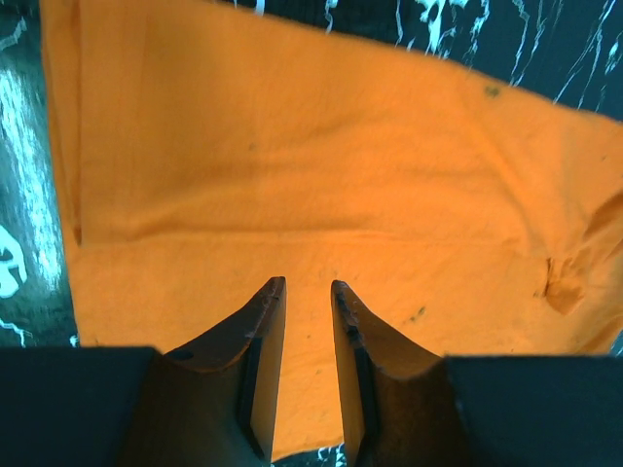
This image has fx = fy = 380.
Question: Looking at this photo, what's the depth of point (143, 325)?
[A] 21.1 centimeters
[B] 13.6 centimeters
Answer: [A]

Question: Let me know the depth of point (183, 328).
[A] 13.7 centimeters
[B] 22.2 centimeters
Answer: [B]

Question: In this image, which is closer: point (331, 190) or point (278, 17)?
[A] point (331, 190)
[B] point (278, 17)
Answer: [B]

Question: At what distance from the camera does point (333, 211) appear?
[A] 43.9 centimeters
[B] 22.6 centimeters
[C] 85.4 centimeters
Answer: [B]

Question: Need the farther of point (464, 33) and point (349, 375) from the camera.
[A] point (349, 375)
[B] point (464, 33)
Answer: [B]

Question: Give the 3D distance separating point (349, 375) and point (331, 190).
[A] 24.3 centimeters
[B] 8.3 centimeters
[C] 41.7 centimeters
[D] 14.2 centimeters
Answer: [D]

